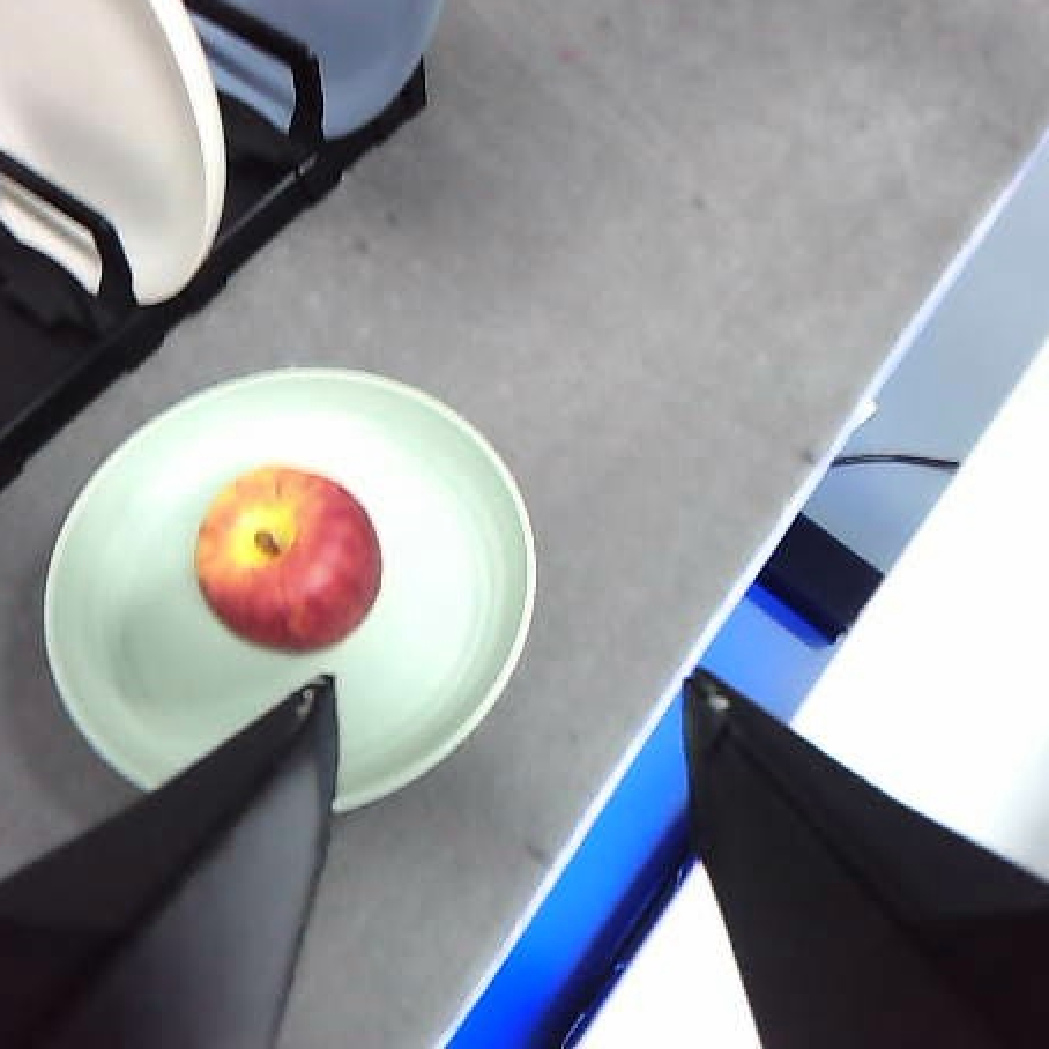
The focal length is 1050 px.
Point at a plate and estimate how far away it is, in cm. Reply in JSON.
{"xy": [158, 685], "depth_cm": 43.5}
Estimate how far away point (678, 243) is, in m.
0.55
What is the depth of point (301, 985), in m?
0.39
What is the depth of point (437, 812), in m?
0.41
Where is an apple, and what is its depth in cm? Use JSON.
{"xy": [287, 541], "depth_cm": 39.2}
